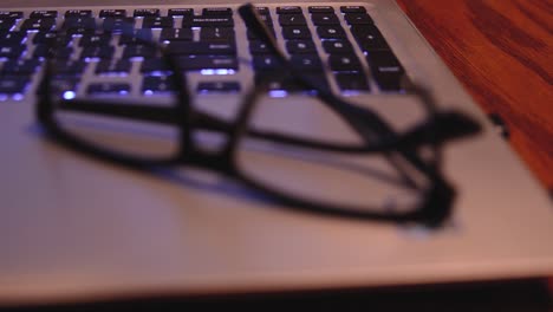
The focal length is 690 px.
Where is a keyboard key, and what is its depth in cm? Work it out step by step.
Pixel: (291, 82)
Endpoints: (255, 80), (327, 83)
Size in pixels = √((327 - 255)² + (83 - 80)²) = 72 px
Actual size ≈ 3.3 cm
Distance from the camera = focal length · actual size / size in pixels = 690 · 3.3 / 72 = 31.6 cm
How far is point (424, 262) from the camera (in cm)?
23.8
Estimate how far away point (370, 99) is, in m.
0.314
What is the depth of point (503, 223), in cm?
25.0
